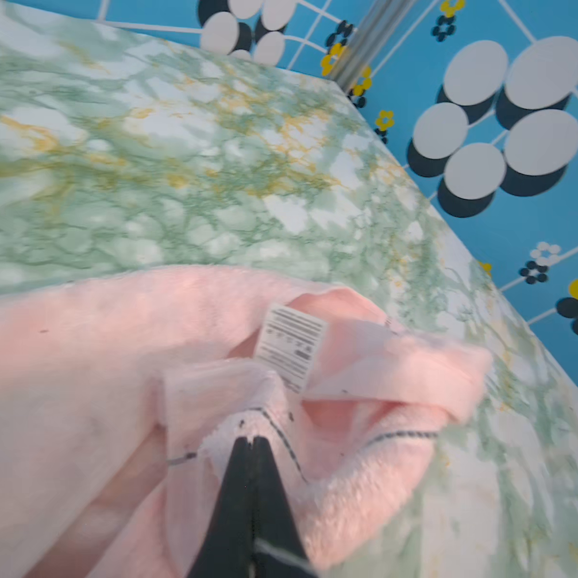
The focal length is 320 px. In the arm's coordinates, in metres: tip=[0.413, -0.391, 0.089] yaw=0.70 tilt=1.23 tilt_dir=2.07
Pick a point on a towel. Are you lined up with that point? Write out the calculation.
Towel: pixel (6, 400)
Where the gripper would land, going straight down: (220, 466)
Offset right in the image ≈ -0.071 m
Offset up in the image ≈ 0.023 m
Image right, in the arm's axes = (cos(yaw), sin(yaw)) = (cos(0.70), sin(0.70)) = (0.765, 0.644)
Image up, in the arm's axes = (-sin(yaw), cos(yaw)) = (-0.644, 0.765)
Move = offset right × image right + offset up × image up = -0.071 × (0.765, 0.644) + 0.023 × (-0.644, 0.765) = (-0.069, -0.028) m
Goal = tip + move = (0.413, -0.391) + (-0.069, -0.028) = (0.344, -0.419) m
Length of the move = √((-0.069)² + (-0.028)²) = 0.074 m
Lined up (within 0.02 m)? 0.074 ≥ 0.02, so no
